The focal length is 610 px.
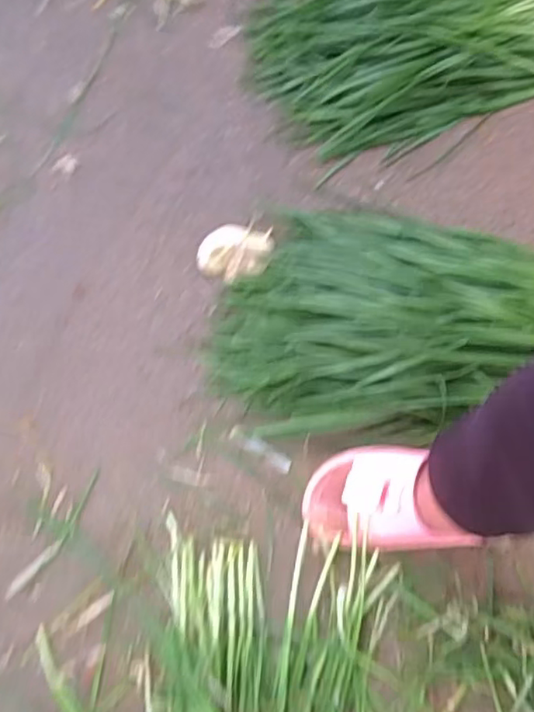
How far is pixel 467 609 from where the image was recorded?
58.1 centimetres

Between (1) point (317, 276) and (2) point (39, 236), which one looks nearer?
(1) point (317, 276)

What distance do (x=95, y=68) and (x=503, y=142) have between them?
621 millimetres

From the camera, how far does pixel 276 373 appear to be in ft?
2.236

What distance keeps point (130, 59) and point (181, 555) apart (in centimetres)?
74.2

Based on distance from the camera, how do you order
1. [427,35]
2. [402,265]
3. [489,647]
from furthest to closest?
[427,35] → [402,265] → [489,647]

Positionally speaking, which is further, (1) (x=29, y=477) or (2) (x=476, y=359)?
(1) (x=29, y=477)

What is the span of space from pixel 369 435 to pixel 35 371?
40.7 cm

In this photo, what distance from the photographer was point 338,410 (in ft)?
2.141

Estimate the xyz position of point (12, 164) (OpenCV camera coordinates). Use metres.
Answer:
(-0.343, -0.266, 0.892)

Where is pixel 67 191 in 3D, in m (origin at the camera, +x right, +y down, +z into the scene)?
(-0.261, -0.223, 0.859)

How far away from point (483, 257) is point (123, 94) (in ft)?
1.927

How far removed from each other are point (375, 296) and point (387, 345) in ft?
0.187

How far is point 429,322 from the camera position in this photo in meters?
0.617

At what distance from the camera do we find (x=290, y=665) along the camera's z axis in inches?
23.26

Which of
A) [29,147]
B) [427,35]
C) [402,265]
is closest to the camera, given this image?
[402,265]

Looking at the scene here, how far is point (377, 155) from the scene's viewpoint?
0.805 meters

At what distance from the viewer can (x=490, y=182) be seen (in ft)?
2.524

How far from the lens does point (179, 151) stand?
865 mm

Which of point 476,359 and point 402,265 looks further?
point 402,265

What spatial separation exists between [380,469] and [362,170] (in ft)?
1.338

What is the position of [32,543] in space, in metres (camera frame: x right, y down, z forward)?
(-0.241, 0.198, 0.692)

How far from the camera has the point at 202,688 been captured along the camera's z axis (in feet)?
1.907
